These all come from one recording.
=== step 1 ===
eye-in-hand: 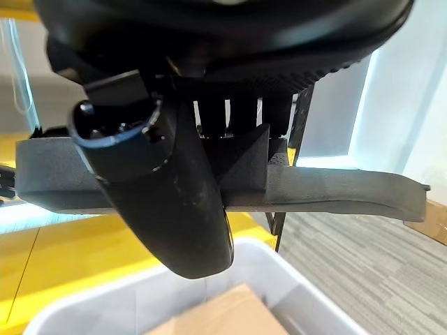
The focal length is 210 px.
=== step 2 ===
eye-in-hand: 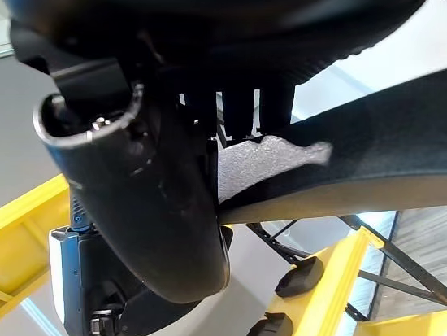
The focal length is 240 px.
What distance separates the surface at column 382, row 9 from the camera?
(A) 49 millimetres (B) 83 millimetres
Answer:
(A)
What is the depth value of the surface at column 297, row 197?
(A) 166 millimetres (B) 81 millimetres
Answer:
(B)
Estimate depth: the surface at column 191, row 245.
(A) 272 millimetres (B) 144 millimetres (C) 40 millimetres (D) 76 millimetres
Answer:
(D)
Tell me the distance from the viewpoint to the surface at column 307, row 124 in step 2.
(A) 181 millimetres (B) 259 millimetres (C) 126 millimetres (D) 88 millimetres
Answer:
(D)
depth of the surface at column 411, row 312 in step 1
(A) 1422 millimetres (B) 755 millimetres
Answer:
(B)
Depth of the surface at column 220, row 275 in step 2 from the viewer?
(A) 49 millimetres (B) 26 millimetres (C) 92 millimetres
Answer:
(C)
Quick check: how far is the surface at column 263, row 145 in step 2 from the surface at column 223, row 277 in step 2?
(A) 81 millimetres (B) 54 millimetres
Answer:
(B)
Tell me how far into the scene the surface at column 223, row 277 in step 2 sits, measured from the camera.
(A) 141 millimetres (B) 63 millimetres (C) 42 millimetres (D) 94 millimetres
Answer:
(D)
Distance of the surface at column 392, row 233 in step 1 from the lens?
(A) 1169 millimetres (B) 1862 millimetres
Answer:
(A)
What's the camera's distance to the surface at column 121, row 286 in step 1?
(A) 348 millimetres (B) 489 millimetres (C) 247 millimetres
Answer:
(A)
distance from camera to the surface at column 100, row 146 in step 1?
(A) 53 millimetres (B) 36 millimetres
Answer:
(A)
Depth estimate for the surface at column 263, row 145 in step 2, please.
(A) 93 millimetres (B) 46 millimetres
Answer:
(A)
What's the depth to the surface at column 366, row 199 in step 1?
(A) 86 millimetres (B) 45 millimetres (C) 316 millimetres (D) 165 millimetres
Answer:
(A)
